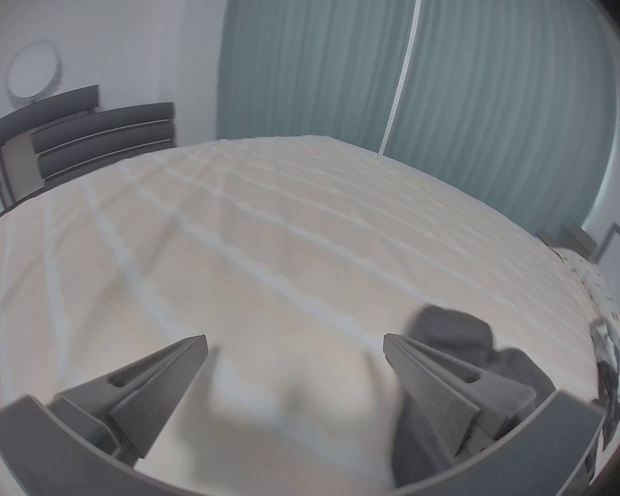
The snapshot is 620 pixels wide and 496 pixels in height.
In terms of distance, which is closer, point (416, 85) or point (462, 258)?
point (462, 258)

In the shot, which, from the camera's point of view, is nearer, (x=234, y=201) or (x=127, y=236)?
(x=127, y=236)

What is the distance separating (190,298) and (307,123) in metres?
1.569

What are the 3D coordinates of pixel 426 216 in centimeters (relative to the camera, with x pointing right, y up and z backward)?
(23.3, 6.1, -35.0)

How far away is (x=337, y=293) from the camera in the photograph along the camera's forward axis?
156 mm

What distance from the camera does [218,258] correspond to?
152 mm

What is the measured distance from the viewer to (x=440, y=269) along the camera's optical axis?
0.218m

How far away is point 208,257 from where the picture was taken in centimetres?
14.9

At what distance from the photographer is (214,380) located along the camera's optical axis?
8.5 cm

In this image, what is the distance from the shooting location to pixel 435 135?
0.997 meters

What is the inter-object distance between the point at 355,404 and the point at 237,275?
0.122m

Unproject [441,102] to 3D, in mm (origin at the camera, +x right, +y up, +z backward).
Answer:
(830, 881, -874)

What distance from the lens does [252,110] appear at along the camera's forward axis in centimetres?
144.1

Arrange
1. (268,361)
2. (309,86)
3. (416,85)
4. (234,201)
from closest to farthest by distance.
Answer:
(268,361) < (234,201) < (416,85) < (309,86)

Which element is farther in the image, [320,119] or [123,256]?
[320,119]

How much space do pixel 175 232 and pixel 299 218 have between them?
0.140 metres

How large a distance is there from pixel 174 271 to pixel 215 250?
0.134 ft

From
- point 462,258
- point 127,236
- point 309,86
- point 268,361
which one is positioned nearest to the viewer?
point 268,361

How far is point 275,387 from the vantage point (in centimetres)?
9.2

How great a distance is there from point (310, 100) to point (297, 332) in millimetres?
1594

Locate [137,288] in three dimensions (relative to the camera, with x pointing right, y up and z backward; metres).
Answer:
(-0.126, -0.030, -0.107)

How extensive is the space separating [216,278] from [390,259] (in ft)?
0.586

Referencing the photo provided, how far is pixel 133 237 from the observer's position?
139mm
